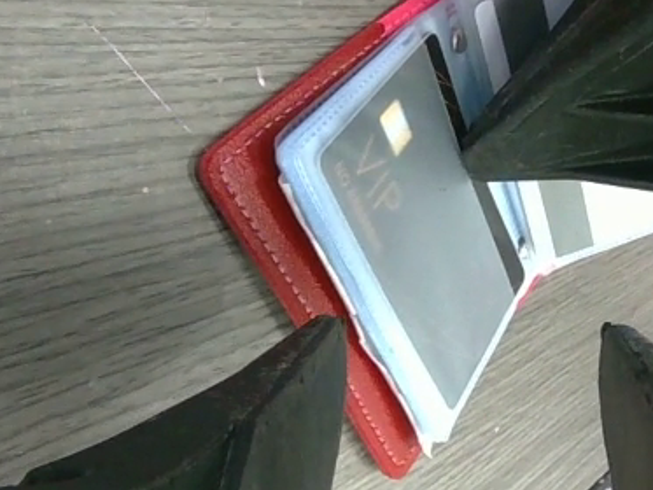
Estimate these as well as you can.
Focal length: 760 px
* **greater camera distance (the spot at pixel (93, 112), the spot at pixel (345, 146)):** The spot at pixel (345, 146).
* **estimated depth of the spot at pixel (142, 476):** 7.7 centimeters.
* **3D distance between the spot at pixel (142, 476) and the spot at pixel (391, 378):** 11.6 centimeters.
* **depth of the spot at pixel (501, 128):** 18.4 centimeters.
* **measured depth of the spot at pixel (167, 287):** 15.3 centimeters.
